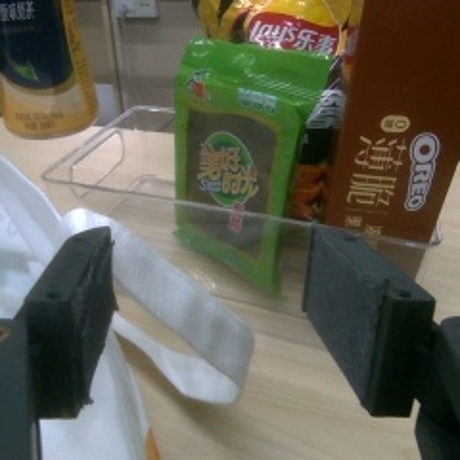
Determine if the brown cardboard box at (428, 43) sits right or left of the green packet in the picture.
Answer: right
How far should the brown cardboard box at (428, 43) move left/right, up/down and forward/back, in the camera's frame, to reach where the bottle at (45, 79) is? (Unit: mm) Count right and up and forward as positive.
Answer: [-164, -5, +27]
